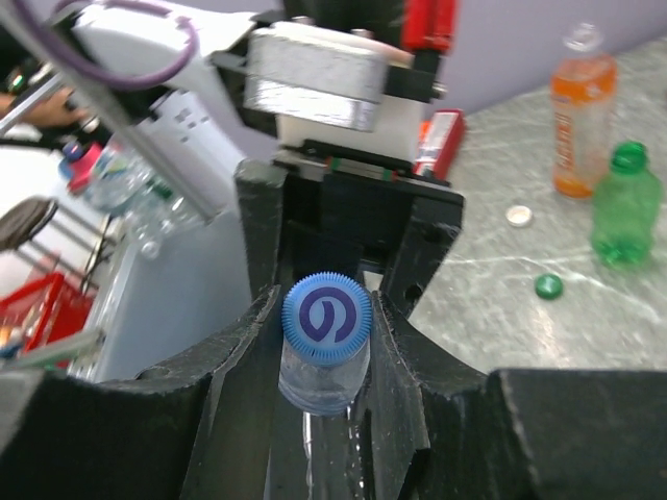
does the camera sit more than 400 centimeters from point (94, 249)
No.
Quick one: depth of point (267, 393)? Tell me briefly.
The distance between the lens and point (267, 393) is 11.3 centimeters.
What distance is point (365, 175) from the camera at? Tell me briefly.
Relative to the camera, point (365, 175) sits at a depth of 17.2 centimeters.
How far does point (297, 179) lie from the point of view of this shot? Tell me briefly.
The depth of point (297, 179) is 18.3 centimeters.
